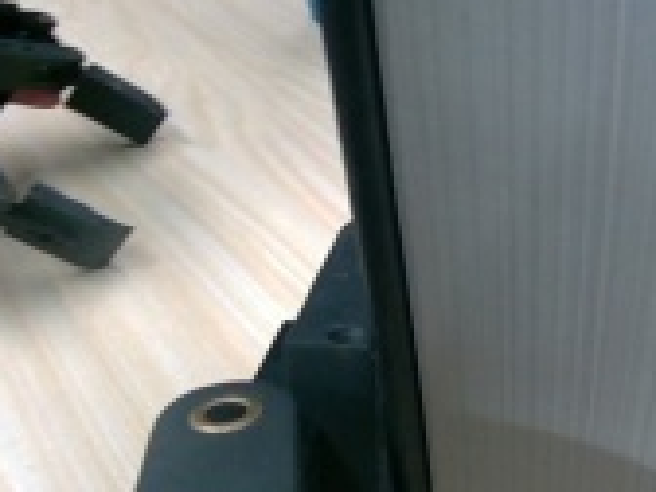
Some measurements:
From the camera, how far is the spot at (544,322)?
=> 6.7 centimeters.
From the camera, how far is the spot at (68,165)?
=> 42.8 centimeters.
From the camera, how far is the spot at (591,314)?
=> 6.5 centimeters.
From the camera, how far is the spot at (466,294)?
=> 6.6 centimeters.
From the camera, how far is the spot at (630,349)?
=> 6.7 centimeters.
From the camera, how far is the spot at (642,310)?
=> 6.4 centimeters.
